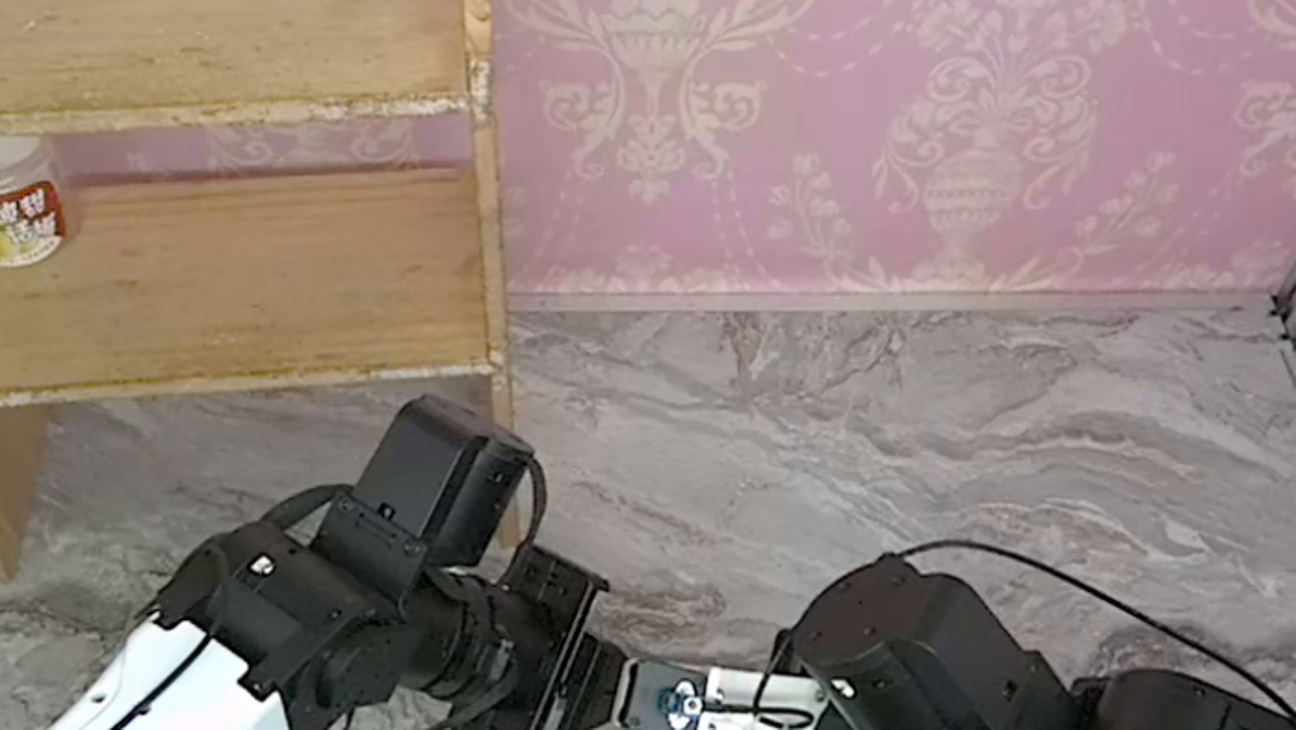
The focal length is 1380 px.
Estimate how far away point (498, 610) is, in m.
0.635
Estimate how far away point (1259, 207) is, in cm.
119.4
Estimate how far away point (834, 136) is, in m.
1.134
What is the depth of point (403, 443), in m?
0.581
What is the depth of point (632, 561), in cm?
106.4
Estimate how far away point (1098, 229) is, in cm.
121.3
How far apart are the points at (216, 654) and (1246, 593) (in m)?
0.836
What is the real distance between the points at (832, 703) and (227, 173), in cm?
81.7
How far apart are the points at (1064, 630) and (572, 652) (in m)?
0.520
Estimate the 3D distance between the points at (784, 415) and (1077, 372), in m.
0.264
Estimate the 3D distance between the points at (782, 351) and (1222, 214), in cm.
40.1
